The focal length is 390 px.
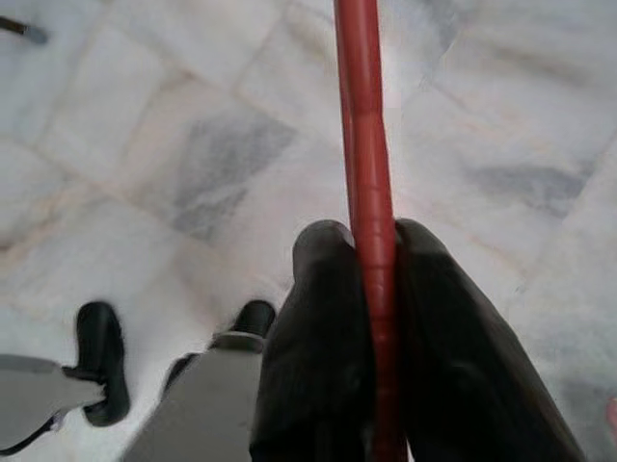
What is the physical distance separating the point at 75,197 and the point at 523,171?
0.757 meters

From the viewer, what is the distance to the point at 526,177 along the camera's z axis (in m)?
0.661

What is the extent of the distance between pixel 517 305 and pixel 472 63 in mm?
422

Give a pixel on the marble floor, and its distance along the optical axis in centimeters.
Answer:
(146, 164), 65.5 centimeters

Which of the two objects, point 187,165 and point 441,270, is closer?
point 441,270

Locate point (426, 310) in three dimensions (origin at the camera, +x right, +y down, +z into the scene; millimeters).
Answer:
(18, 13, 61)

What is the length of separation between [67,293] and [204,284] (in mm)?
228

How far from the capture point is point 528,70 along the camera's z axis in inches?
26.44

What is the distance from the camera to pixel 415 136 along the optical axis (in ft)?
2.174

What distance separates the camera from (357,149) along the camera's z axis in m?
0.080

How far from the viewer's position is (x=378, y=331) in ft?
0.231

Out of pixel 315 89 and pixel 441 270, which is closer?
pixel 441 270

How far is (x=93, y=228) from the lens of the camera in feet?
2.122

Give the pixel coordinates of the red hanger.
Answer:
(365,173)

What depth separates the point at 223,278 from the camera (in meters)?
0.642

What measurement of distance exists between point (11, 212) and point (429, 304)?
784mm

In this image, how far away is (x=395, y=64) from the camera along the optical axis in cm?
67.0

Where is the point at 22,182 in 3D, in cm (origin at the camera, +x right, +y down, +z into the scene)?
(-48.2, -8.0, 65.2)
